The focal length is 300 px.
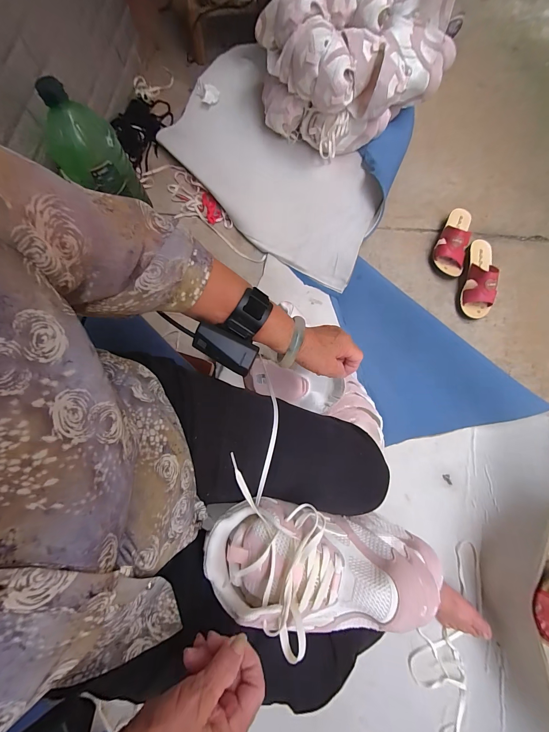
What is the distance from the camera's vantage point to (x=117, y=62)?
93.0 centimetres

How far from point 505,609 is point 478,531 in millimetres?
139

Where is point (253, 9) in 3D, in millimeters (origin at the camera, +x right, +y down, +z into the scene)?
(-68, -1136, 947)

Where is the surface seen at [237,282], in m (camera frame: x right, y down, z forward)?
(-0.040, -0.090, 0.320)

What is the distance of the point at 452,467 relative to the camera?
71.6cm

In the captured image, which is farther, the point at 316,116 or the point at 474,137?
the point at 474,137

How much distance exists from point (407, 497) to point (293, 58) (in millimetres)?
1133

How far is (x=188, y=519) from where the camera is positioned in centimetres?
33.5

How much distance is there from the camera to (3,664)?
16.3 cm

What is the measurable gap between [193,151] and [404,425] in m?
1.074

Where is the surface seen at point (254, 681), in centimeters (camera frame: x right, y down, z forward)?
(-1.8, 28.1, 26.5)

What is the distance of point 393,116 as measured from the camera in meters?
0.904

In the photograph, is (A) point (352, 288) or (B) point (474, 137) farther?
(B) point (474, 137)

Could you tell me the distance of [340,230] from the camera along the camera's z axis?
874 mm

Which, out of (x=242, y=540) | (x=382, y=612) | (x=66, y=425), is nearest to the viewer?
(x=66, y=425)

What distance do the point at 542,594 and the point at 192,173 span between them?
1313 millimetres

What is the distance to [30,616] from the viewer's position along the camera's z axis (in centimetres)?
16.4

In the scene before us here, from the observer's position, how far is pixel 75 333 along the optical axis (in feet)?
0.620

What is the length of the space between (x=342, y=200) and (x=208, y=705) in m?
1.063

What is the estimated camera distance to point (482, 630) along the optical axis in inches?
23.15

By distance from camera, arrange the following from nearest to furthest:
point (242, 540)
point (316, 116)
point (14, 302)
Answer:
1. point (14, 302)
2. point (242, 540)
3. point (316, 116)

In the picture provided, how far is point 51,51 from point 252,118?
0.558 meters

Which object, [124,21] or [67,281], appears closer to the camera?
[67,281]
